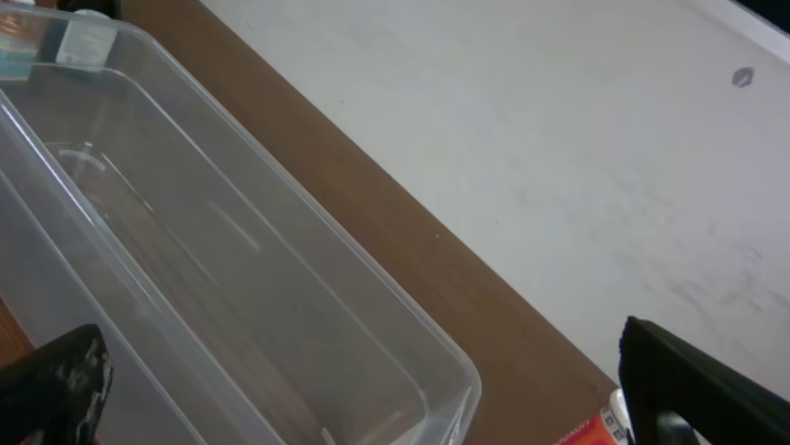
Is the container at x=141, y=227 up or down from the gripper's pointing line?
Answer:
Down.
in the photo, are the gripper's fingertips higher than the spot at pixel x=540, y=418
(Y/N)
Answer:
Y.
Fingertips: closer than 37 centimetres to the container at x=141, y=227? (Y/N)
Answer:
Y.
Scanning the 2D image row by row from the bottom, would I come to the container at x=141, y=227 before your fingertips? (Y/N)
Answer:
N.
